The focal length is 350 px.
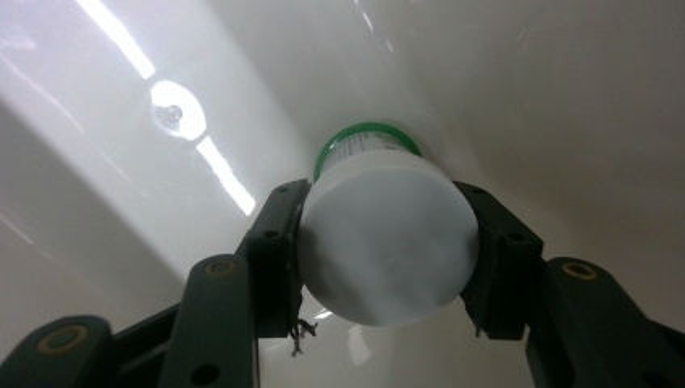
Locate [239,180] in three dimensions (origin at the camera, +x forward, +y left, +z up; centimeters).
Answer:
(13.8, 4.0, 0.5)

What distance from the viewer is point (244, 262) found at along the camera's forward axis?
0.072 metres

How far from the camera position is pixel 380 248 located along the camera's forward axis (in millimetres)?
80

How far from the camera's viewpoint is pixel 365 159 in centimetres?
8.2

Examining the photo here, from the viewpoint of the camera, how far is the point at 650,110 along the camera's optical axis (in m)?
0.148

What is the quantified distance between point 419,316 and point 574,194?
4.63 inches

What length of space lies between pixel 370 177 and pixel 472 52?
3.33 inches

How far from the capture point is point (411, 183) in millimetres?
77

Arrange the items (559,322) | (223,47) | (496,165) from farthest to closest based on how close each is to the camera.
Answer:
(496,165)
(223,47)
(559,322)

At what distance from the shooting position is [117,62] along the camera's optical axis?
11.8 cm

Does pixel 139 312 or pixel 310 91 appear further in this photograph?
pixel 139 312

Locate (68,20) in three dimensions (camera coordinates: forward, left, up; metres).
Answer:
(0.112, 0.088, 0.056)

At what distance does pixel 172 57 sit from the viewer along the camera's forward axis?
12.0cm

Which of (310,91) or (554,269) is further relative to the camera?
(310,91)

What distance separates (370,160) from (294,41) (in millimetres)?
67

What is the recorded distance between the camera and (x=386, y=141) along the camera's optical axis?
116 mm

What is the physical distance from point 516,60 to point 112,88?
14.8 cm

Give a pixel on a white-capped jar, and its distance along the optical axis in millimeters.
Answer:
(380,235), 79 millimeters
